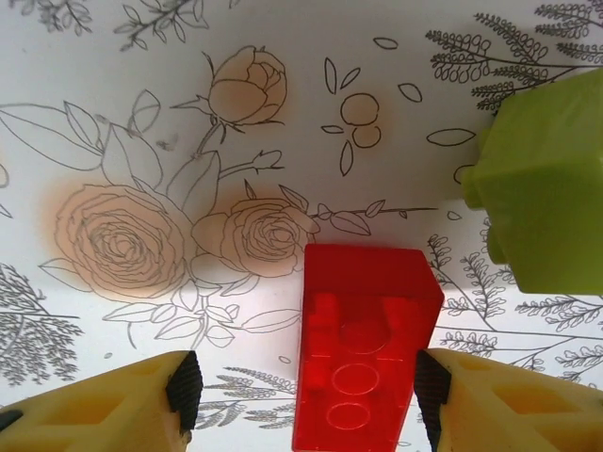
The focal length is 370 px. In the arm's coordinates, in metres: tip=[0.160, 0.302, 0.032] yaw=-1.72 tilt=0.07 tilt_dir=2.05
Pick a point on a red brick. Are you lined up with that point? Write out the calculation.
Red brick: at (363, 344)
Going straight down, the gripper lands at: (309, 363)
Gap right in the image ≈ 0.013 m
Gap up in the image ≈ 0.007 m
Image right, in the arm's axes = (cos(yaw), sin(yaw)) = (cos(-1.72), sin(-1.72)) = (-0.149, -0.989)
Image up, in the arm's axes = (-sin(yaw), cos(yaw)) = (0.989, -0.149)
Move = gap right × image right + gap up × image up = 0.013 × (-0.149, -0.989) + 0.007 × (0.989, -0.149) = (0.005, -0.014) m
Goal = tip + move = (0.160, 0.302) + (0.005, -0.014) = (0.165, 0.288) m
Length of the move = √(0.005² + (-0.014)²) = 0.015 m
Lined up (within 0.02 m)? 0.015 < 0.02, so yes
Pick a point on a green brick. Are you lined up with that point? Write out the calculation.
Green brick: at (546, 188)
Going straight down, the gripper lands at: (309, 363)
Gap right in the image ≈ 0.040 m
Gap up in the image ≈ 0.051 m
Image right, in the arm's axes = (cos(yaw), sin(yaw)) = (cos(-1.72), sin(-1.72)) = (-0.149, -0.989)
Image up, in the arm's axes = (-sin(yaw), cos(yaw)) = (0.989, -0.149)
Move = gap right × image right + gap up × image up = 0.040 × (-0.149, -0.989) + 0.051 × (0.989, -0.149) = (0.044, -0.047) m
Goal = tip + move = (0.160, 0.302) + (0.044, -0.047) = (0.204, 0.255) m
Length of the move = √(0.044² + (-0.047)²) = 0.064 m
Lined up (within 0.02 m)? 0.064 ≥ 0.02, so no
